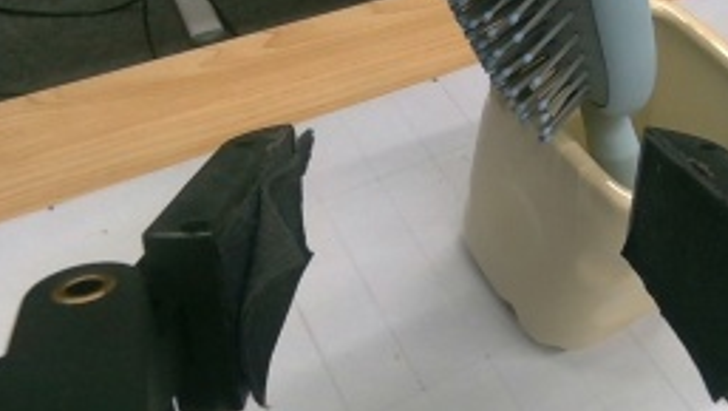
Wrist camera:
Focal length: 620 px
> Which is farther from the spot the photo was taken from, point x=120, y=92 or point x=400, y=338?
Point x=120, y=92.
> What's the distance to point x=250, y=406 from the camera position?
24 centimeters.
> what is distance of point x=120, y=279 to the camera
8 centimeters.
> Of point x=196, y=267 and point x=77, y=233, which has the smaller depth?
Point x=196, y=267.
